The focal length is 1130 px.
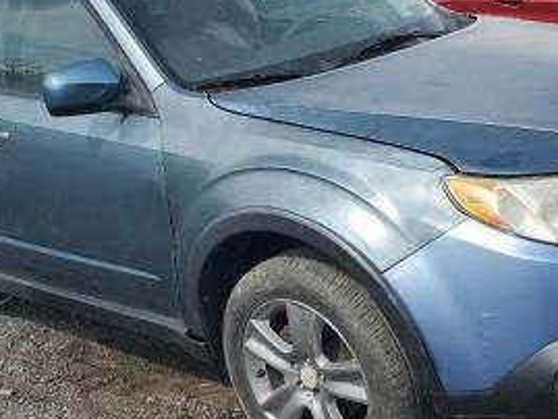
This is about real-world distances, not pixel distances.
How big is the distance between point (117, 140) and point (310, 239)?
0.93 m

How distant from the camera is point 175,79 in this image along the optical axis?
3895mm

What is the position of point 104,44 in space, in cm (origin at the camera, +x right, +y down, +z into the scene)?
(-63, -60, 407)

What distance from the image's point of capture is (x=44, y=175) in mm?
4248

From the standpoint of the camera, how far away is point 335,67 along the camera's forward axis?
157 inches

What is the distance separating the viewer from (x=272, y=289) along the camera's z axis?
3551mm

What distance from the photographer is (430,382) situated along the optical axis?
3.27m

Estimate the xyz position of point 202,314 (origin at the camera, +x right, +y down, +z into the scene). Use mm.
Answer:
(-264, 359, 3892)

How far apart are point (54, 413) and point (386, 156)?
1.92 m

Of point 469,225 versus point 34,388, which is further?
point 34,388

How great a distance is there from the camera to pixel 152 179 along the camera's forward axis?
386cm

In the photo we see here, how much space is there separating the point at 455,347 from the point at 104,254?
1.50 meters

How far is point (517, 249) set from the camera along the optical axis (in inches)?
122

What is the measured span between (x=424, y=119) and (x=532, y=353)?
2.50 ft

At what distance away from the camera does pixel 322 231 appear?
11.0 ft

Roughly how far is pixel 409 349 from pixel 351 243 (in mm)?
343

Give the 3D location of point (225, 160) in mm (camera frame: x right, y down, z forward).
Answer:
(-174, -157, 3633)

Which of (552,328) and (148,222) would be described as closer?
(552,328)

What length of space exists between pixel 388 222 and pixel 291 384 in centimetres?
73

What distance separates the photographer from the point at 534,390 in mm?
3163

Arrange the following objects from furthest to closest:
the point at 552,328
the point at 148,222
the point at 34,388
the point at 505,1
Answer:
the point at 505,1, the point at 34,388, the point at 148,222, the point at 552,328

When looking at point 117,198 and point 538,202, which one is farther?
point 117,198

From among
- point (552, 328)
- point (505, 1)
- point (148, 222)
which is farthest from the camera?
point (505, 1)
